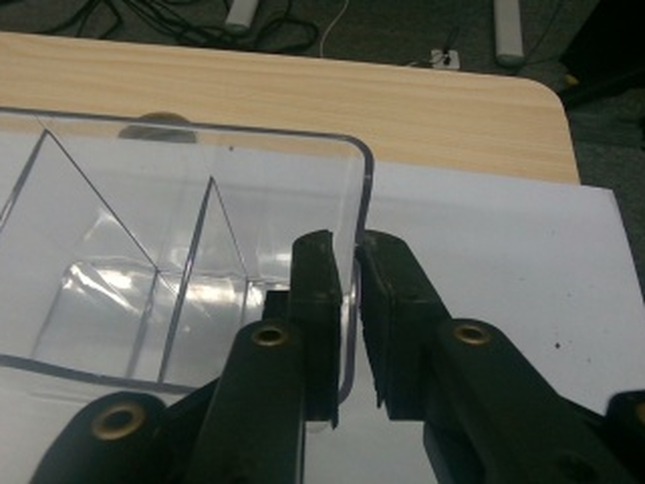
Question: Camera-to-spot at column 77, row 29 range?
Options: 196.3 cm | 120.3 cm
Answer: 120.3 cm

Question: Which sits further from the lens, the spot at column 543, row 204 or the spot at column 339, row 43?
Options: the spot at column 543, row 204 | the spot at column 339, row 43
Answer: the spot at column 339, row 43

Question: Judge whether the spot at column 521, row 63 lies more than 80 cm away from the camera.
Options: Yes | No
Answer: Yes

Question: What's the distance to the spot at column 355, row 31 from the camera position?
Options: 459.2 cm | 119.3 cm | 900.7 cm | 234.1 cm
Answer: 119.3 cm

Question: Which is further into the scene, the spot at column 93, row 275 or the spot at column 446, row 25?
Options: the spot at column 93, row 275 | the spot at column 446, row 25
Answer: the spot at column 446, row 25

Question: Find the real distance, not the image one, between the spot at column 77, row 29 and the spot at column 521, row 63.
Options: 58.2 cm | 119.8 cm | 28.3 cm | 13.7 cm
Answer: 119.8 cm

